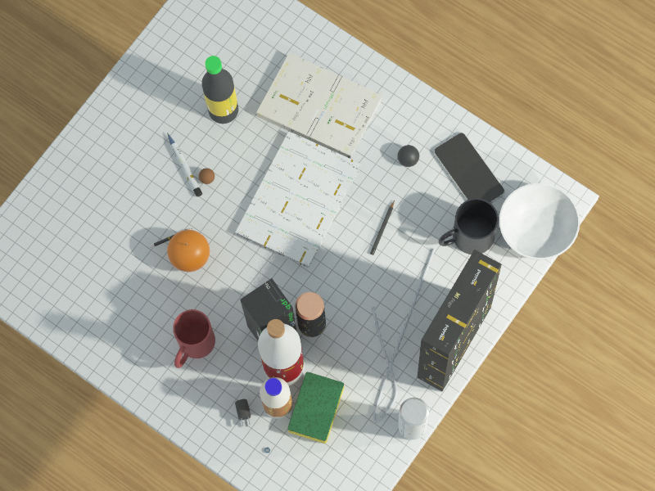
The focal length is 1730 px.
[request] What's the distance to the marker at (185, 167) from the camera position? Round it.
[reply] I'd say 3.4 meters.
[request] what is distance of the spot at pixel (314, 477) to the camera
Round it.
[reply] 3.2 meters.
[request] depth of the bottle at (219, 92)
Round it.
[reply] It's 3.3 meters away.
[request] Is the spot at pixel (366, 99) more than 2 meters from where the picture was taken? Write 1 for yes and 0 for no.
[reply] 1
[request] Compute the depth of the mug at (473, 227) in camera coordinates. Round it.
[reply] Close to 3.3 meters.
